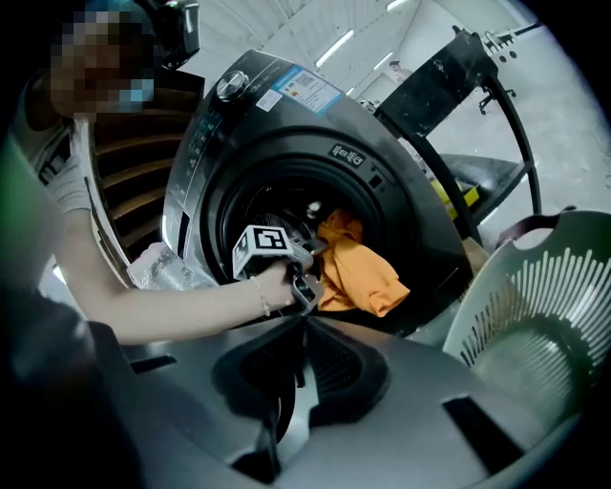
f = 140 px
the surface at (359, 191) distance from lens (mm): 238
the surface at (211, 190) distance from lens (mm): 256
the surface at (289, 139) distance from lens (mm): 209
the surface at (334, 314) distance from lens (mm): 387
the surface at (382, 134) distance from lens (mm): 188
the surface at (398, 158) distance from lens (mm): 199
